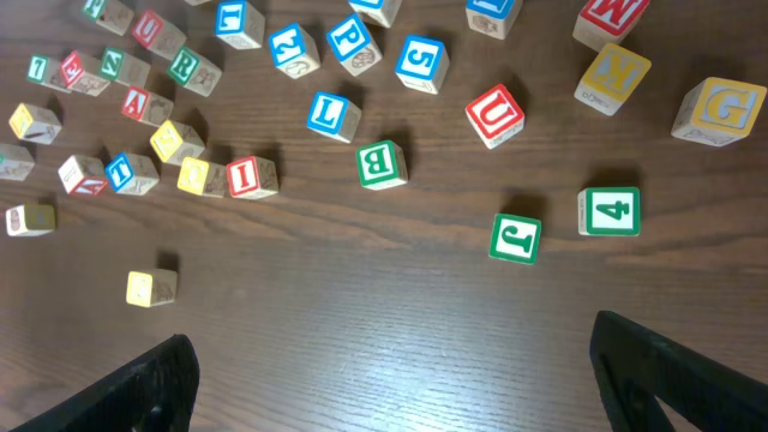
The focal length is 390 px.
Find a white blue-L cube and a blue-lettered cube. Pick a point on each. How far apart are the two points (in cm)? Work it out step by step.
White blue-L cube: at (353, 46), depth ~ 30.5 cm
Blue-lettered cube: at (334, 115), depth ~ 30.7 cm
Gap across the image ~ 5.6 cm
Depth gap = 30.7 - 30.5 = 0.2 cm
Total distance = sqrt(gap across the image**2 + depth gap**2) = sqrt(5.6**2 + 0.2**2) = 5.6 cm
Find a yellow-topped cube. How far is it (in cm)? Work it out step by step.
Position in the image: (619, 67)
Edges: (591, 64), (632, 92)
Size in the image = sqrt((632 - 591)**2 + (92 - 64)**2) = 50 px
True size ~ 3.0 cm
Distance = focal length * true size / size in the image = 390 * 3.0 / 50 = 23.4 cm
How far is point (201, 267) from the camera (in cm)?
37.9
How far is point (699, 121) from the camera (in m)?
0.23
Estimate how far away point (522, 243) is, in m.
0.26
